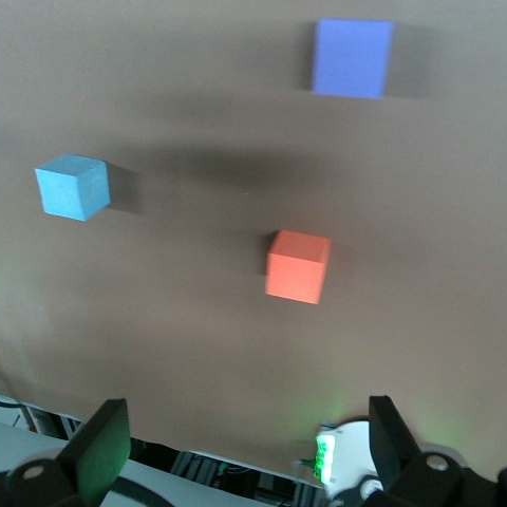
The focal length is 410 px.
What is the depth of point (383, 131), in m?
0.425
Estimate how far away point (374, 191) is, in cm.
46.3
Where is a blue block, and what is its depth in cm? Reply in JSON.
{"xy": [352, 47], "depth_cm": 33.9}
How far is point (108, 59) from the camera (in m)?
0.462
